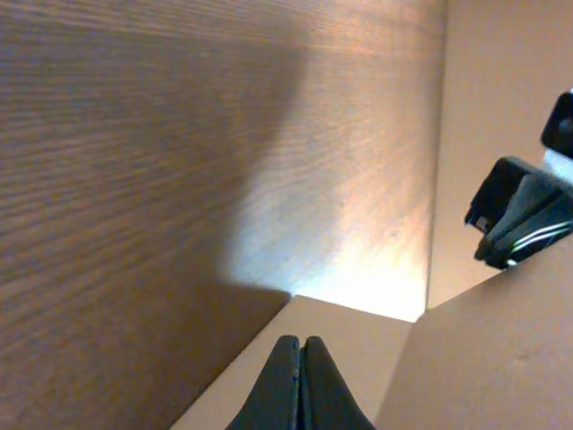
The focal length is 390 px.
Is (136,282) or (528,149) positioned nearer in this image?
(136,282)

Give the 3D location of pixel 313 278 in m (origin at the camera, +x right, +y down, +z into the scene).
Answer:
(0.025, 0.058, 0.351)

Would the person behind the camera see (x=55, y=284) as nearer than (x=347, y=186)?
Yes

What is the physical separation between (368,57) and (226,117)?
0.256 meters

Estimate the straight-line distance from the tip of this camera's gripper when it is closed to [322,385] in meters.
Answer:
0.029

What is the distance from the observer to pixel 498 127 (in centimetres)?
88.8

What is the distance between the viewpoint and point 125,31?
16.1 cm

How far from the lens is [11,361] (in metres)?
0.137

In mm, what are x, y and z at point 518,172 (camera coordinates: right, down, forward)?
(167, -31, 268)

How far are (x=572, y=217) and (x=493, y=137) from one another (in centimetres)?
76.8

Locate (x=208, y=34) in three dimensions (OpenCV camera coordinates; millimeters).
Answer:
(-40, -93, 201)

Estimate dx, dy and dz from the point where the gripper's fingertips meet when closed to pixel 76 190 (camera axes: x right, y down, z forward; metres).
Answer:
(-0.084, -0.043, 0.056)

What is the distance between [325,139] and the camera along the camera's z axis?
13.35 inches

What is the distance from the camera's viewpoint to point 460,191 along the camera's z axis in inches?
38.14

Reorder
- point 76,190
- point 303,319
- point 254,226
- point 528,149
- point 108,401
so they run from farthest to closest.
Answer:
point 528,149 → point 303,319 → point 254,226 → point 108,401 → point 76,190

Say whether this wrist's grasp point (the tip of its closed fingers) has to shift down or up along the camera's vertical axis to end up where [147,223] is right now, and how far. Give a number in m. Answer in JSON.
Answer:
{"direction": "up", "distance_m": 0.030}

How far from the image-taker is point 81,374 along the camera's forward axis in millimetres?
161

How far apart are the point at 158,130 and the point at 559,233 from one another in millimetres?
236

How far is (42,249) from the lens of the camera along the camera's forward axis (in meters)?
0.142

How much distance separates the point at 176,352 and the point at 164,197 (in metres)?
0.083

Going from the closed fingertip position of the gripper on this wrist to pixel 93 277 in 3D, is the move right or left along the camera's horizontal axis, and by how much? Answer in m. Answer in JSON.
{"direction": "left", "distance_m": 0.082}

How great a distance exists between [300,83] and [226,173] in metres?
0.108

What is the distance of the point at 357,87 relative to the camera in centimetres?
39.6

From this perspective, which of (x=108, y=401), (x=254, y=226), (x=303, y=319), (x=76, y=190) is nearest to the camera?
(x=76, y=190)

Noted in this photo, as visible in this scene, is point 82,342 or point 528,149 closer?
point 82,342

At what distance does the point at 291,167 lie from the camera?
11.53 inches
